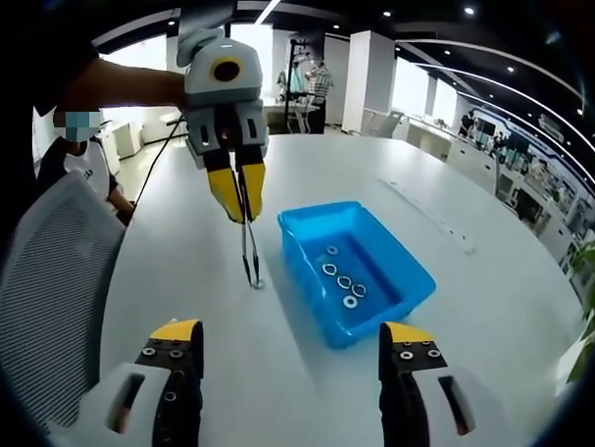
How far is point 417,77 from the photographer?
3.594 metres

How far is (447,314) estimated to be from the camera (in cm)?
19.6

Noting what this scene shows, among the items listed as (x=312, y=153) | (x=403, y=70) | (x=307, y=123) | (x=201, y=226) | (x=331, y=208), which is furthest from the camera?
(x=403, y=70)

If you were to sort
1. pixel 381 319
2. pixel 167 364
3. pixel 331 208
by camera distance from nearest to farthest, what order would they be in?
pixel 167 364 → pixel 381 319 → pixel 331 208

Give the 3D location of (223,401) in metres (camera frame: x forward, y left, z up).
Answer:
(0.118, 0.063, -0.150)

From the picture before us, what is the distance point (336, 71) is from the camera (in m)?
3.491

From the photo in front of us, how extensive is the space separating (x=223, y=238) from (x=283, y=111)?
2070mm

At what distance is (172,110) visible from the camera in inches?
127.51

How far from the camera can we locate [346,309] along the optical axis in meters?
0.205

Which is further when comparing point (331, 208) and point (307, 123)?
point (307, 123)

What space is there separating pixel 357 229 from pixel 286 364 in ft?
0.662

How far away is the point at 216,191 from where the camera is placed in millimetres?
157

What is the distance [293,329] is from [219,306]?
0.083 meters

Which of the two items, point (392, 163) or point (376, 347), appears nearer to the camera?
point (376, 347)

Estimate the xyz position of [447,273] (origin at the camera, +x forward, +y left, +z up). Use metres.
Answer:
(0.252, -0.232, -0.075)

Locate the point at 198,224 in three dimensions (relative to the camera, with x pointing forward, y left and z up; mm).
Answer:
(304, 158, -1)

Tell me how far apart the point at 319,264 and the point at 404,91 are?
5.393 m

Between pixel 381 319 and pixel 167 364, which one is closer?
pixel 167 364

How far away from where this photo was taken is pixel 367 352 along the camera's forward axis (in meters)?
0.166

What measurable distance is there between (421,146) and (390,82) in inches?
75.17

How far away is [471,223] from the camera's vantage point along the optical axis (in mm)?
379

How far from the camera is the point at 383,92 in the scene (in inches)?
135.41

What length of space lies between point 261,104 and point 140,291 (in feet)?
0.854
